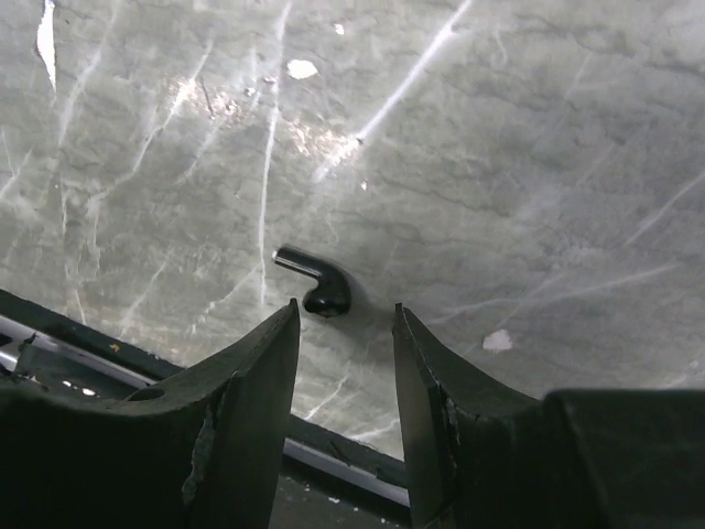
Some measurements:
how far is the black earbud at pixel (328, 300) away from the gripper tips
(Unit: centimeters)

0.8

